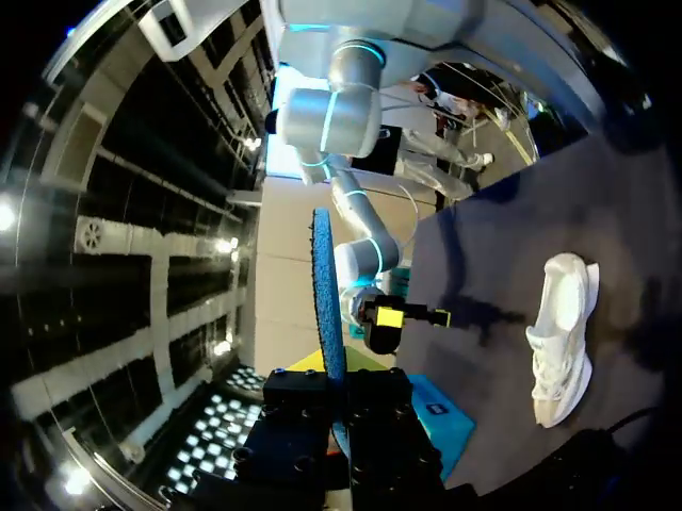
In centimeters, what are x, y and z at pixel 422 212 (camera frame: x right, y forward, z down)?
(87.4, 221.9, -50.9)

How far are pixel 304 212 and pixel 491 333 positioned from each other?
1.99 meters

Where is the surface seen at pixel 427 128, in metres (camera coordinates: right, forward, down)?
(1.073, 2.238, -1.608)

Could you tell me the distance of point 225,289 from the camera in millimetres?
6028

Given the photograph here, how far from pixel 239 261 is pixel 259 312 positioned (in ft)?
14.34

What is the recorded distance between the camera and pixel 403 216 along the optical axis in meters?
2.22

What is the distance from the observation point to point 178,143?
3.12 m

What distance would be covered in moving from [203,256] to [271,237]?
3833mm

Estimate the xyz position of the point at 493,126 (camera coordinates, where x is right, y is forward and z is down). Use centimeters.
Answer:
(130.8, 131.3, -114.1)

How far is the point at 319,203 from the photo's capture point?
2.17 meters

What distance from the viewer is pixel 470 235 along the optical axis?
0.61 meters

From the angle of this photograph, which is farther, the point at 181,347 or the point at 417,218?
the point at 181,347

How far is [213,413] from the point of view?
169.14 inches

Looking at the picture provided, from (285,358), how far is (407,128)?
3.07 metres

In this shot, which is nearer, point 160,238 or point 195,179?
point 160,238

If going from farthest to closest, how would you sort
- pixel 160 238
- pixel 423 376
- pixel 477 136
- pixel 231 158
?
pixel 231 158, pixel 160 238, pixel 477 136, pixel 423 376

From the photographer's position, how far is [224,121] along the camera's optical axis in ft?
14.02

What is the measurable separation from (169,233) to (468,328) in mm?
4964

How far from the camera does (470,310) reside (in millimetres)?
556

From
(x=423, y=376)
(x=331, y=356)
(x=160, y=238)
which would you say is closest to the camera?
(x=331, y=356)

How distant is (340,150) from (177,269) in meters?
5.08

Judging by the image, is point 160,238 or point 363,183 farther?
point 160,238

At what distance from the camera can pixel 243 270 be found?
6203mm
